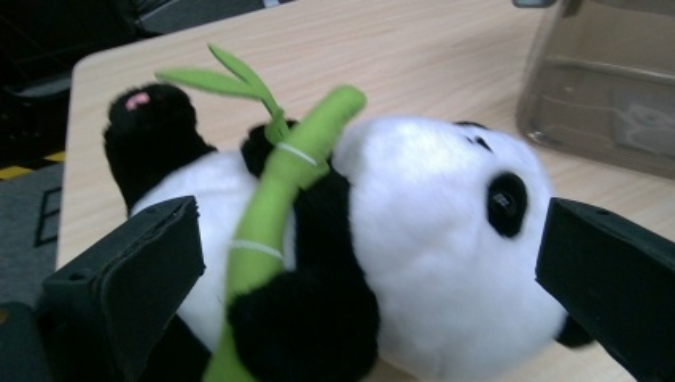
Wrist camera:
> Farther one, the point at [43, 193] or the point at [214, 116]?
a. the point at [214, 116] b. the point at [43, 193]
b
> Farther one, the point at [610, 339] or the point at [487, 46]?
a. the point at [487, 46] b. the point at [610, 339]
a
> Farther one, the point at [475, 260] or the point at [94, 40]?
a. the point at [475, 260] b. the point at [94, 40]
b
